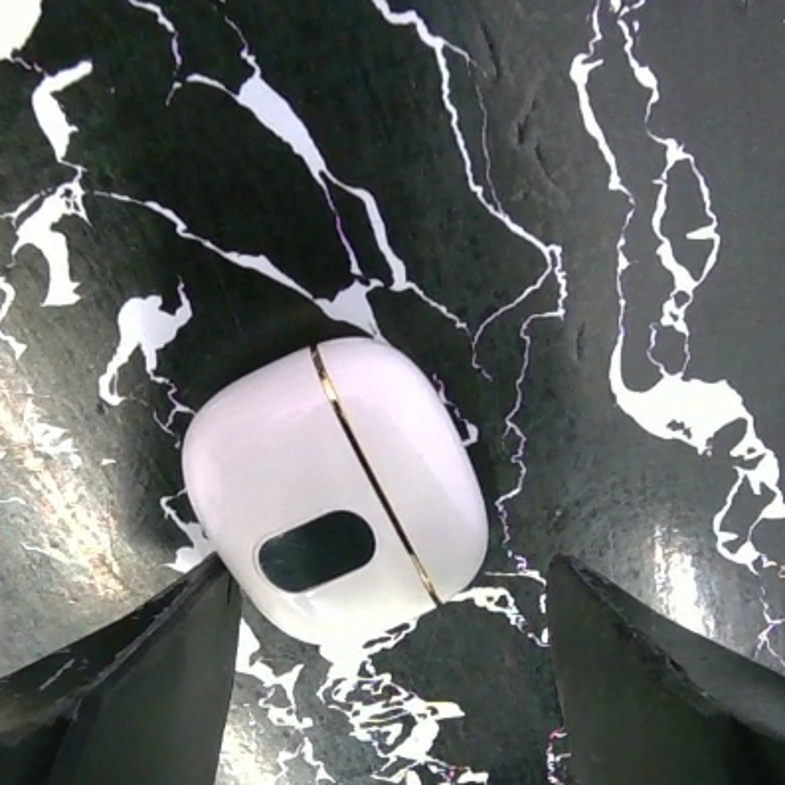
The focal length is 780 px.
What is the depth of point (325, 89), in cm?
11.5
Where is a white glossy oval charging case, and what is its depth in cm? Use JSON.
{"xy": [339, 428], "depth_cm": 12.5}
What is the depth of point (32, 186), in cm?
11.4
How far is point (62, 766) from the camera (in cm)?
7.1
